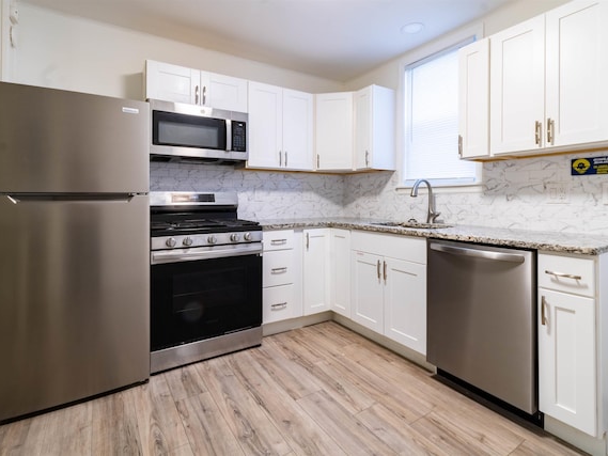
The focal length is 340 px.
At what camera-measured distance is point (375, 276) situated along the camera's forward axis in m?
2.63

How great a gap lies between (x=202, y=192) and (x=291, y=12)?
1601 millimetres

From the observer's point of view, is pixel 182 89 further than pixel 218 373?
Yes

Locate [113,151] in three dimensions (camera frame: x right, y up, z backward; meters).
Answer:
(-1.12, 0.45, -2.04)

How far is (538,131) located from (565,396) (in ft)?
4.55

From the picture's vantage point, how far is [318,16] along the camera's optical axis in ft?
8.27

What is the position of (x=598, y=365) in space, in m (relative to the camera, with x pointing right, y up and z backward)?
(1.29, -0.60, -1.40)

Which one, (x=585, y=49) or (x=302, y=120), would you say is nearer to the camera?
(x=585, y=49)

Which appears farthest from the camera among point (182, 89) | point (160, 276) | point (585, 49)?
point (182, 89)

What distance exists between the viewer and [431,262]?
6.95ft

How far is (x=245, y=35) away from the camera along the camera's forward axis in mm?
2876

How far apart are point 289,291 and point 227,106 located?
1688 millimetres

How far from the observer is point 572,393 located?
58.5 inches

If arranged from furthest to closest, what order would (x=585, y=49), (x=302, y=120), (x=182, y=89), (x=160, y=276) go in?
(x=302, y=120) > (x=182, y=89) > (x=160, y=276) > (x=585, y=49)

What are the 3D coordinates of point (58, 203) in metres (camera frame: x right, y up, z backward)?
(-1.34, 0.13, -1.90)

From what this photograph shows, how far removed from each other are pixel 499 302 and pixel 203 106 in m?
2.54

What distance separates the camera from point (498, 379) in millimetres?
1744

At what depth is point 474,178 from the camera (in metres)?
2.59

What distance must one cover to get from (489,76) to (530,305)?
1.45m

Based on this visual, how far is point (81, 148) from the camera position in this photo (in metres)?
1.94

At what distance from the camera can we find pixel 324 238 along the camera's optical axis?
3.11 meters

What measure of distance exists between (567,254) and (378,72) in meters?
2.70

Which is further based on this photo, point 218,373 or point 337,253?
point 337,253
